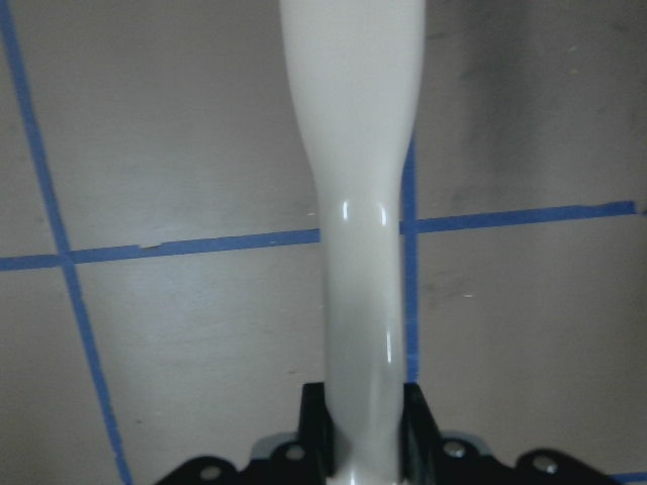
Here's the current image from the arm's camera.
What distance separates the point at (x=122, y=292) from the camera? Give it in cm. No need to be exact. It's about 34 cm away.
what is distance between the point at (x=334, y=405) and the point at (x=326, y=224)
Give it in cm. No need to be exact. The distance is about 5 cm.
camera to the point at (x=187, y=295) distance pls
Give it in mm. Its depth is about 341 mm.
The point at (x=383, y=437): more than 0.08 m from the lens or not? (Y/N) Y
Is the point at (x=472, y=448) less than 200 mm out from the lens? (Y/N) Y
